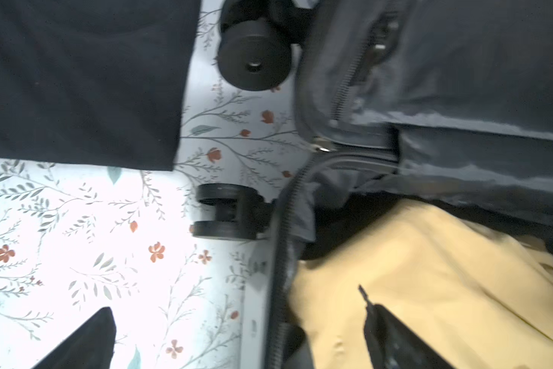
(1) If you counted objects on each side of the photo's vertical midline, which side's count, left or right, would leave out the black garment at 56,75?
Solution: right
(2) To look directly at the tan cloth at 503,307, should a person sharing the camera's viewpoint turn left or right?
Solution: right
